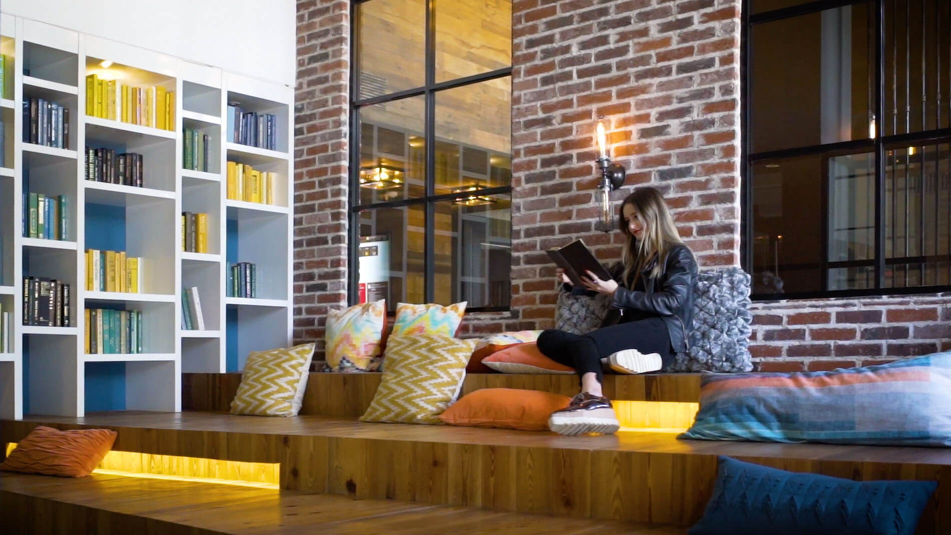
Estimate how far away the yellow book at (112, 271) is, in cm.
541.0
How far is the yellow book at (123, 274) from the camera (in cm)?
546.9
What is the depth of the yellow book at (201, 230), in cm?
580.5
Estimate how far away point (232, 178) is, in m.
5.96
